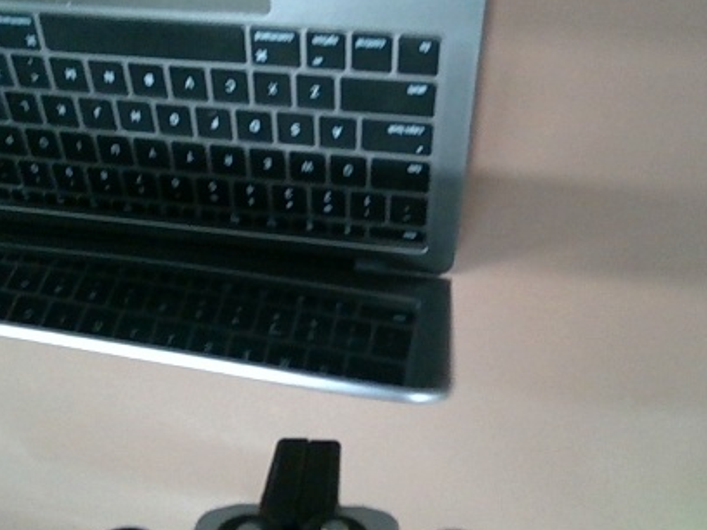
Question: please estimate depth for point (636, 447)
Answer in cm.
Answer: Roughly 38.8 centimeters

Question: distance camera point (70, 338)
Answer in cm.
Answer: Roughly 29.0 centimeters

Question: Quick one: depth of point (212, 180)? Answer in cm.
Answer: Roughly 31.7 centimeters

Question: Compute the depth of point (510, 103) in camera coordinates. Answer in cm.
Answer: Roughly 28.0 centimeters

